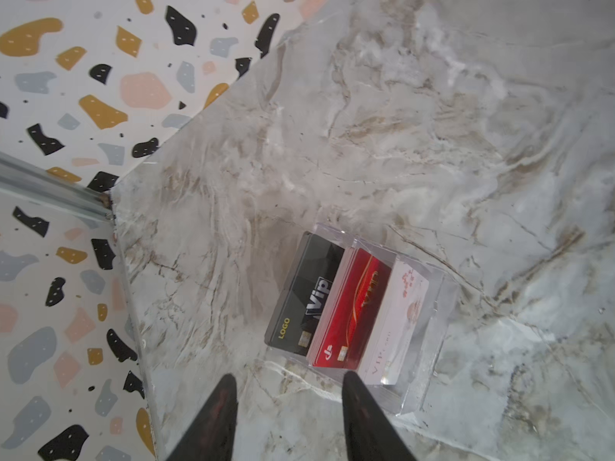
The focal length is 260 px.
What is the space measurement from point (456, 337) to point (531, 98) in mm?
208

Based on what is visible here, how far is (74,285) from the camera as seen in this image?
0.336 metres

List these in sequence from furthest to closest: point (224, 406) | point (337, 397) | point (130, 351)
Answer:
point (130, 351)
point (337, 397)
point (224, 406)

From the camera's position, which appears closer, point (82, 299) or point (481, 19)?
point (481, 19)

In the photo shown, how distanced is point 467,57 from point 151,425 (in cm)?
55.5

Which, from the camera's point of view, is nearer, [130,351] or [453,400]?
[453,400]

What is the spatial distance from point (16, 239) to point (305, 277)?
0.383m

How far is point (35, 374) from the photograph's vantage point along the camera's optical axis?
254mm

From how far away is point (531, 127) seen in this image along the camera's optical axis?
245 mm

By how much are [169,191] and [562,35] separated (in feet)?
1.482

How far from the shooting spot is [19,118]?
0.970ft

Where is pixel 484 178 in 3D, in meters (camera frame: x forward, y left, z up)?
(0.245, -0.156, 0.042)

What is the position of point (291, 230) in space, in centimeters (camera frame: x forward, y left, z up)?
(28.8, 1.9, -0.1)

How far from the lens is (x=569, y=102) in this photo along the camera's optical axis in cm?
24.2

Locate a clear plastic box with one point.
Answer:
[440,319]

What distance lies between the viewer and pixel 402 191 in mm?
264

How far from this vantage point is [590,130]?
23.2 centimetres

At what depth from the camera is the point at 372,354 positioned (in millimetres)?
183
